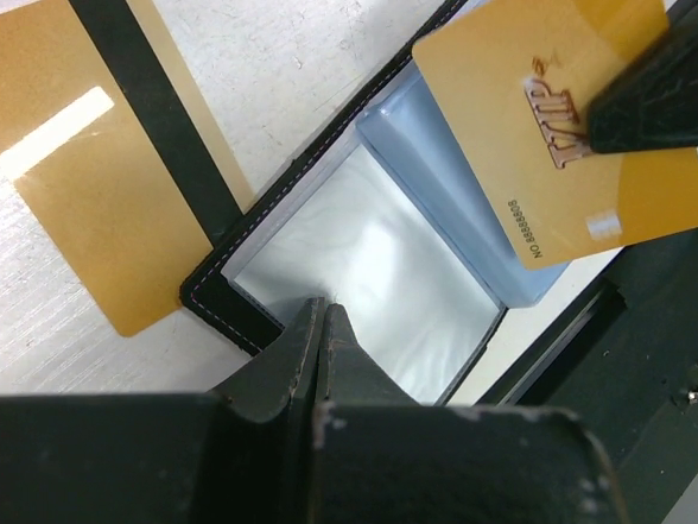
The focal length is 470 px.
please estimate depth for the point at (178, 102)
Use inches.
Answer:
Looks like 5.1 inches.
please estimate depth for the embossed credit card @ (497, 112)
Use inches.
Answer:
Looks like 4.9 inches.
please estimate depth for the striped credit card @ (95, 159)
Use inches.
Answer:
Looks like 4.8 inches.
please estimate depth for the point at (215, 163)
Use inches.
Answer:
Looks like 5.3 inches.
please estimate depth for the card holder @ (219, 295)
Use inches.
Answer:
Looks like 5.5 inches.
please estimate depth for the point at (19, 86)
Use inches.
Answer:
Looks like 4.4 inches.
